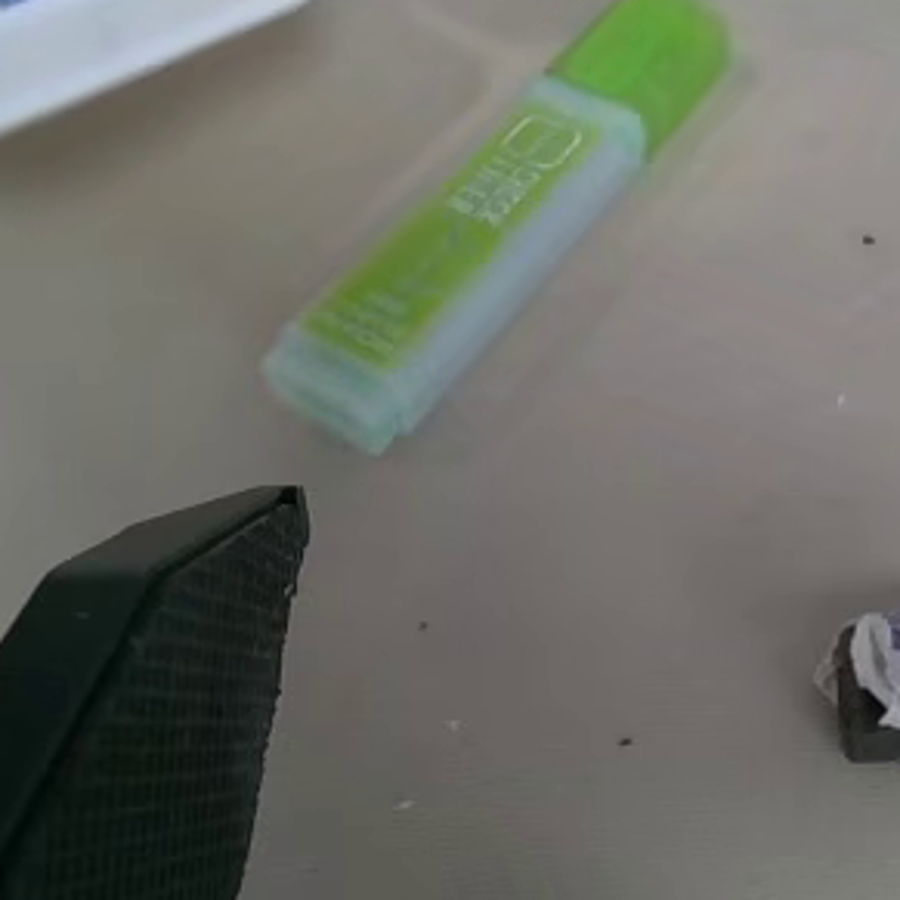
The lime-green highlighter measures 0.024 m across.
